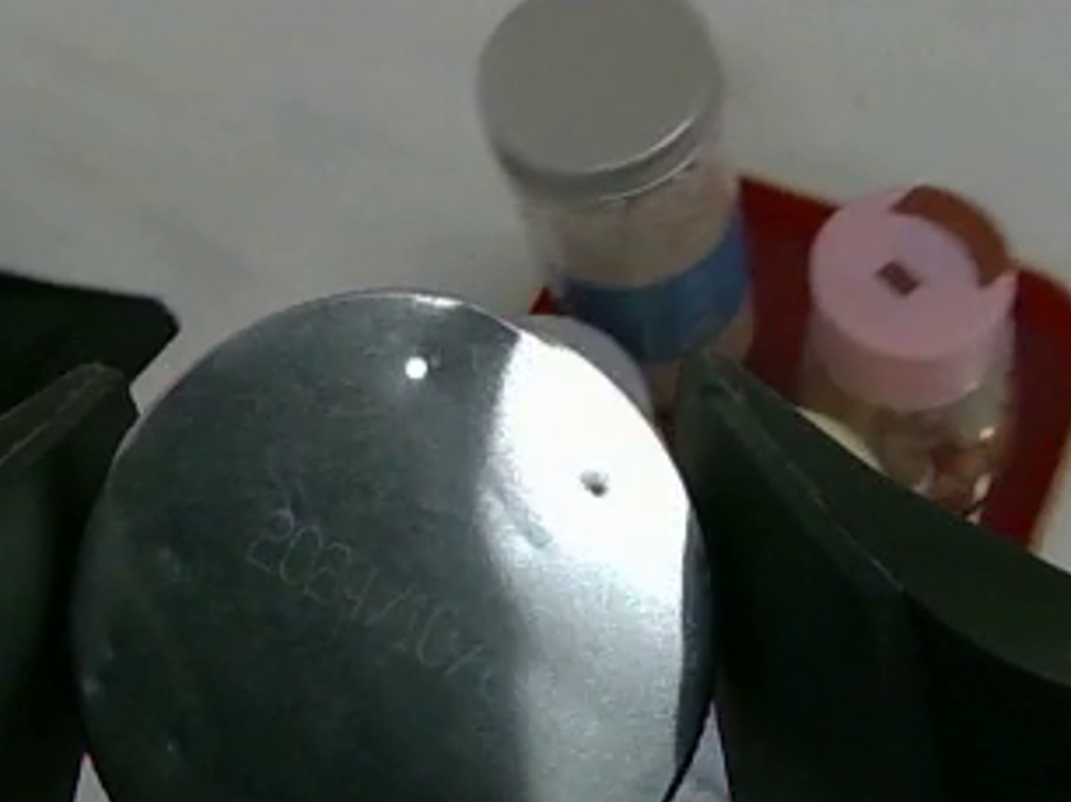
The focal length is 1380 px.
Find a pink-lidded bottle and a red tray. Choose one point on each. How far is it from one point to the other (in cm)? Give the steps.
Pink-lidded bottle: pixel (915, 281), depth ≈ 32.5 cm
Red tray: pixel (1055, 369), depth ≈ 41.0 cm
Offset in the image plane ≈ 7.7 cm
Depth offset = 41.0 - 32.5 = 8.5 cm
Distance = sqrt(offset in the image plane^2 + depth offset^2) = sqrt(7.7^2 + 8.5^2) = 11.5 cm
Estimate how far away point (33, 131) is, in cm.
57.4
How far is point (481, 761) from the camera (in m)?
0.11
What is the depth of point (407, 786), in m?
0.11
